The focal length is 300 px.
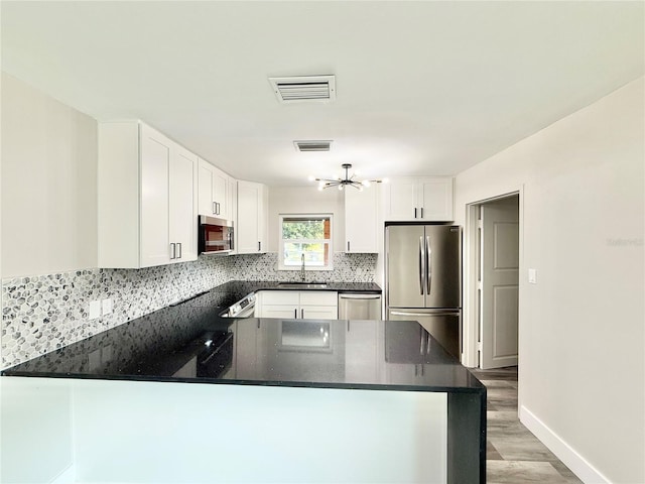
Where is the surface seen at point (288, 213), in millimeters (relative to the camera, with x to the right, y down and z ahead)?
(-521, -443, 4617)

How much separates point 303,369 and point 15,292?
1461 mm

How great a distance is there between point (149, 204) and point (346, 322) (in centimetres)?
164

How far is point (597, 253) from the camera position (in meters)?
1.80

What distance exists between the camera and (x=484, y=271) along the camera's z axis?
3578mm

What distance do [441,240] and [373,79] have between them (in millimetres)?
2629

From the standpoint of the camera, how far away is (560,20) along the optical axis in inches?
44.3

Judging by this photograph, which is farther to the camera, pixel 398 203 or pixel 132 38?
pixel 398 203

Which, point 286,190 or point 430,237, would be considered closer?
point 430,237

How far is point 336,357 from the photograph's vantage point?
1577 millimetres

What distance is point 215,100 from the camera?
175 centimetres

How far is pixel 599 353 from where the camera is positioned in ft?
5.83

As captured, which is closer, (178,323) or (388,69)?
(388,69)

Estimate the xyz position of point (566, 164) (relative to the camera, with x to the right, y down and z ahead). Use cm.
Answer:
(167, -53, 205)

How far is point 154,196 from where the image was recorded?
215cm

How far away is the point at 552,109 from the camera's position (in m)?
1.90

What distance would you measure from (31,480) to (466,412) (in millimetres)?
2195

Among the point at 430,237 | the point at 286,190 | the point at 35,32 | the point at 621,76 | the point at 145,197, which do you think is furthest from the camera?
the point at 286,190

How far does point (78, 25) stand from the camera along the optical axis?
3.75ft

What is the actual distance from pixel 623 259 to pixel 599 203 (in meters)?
0.36

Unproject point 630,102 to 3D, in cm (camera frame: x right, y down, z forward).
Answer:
(165, -75, 160)

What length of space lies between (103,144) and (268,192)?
2.64m

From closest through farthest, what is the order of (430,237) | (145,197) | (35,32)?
(35,32)
(145,197)
(430,237)
